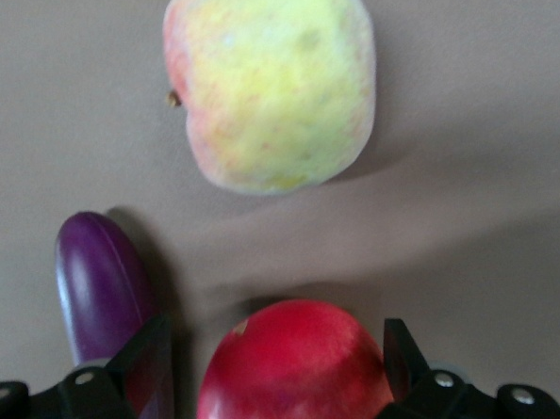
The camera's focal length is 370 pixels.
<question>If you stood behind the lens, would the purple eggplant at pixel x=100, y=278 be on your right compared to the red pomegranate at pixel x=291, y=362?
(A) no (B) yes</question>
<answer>(A)</answer>
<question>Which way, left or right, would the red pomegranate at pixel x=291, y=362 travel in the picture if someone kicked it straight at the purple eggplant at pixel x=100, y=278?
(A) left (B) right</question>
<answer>(A)</answer>
